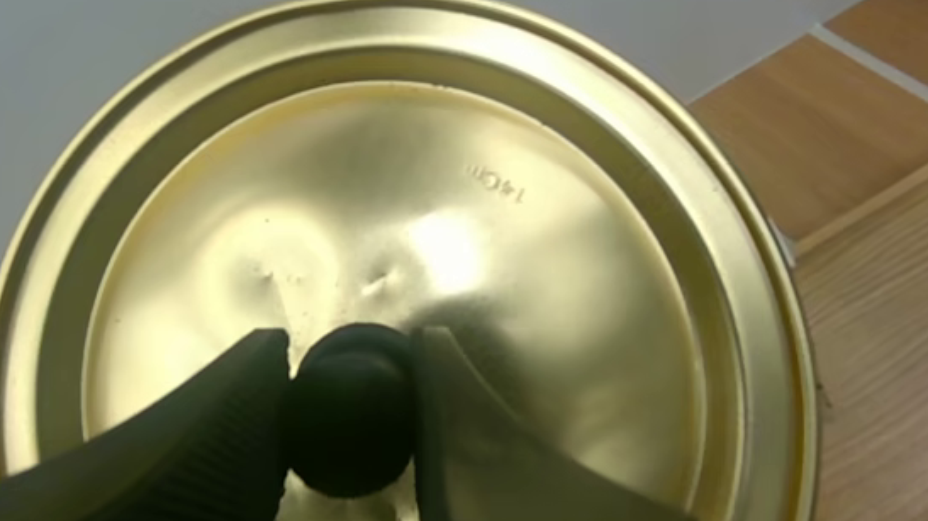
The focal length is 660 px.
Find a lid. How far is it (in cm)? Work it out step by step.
Position in the image: (406, 158)
Edges: (30, 210), (802, 324)
Span in the image = √((802 − 30)² + (324 − 210)²) = 780 px
True span ≈ 16.0 cm
Distance from the camera = focal length × true span ÷ span in the image = 660 × 16.0 ÷ 780 = 13.5 cm
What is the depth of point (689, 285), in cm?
13.4
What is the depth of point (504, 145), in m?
0.143
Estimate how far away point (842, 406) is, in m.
0.361
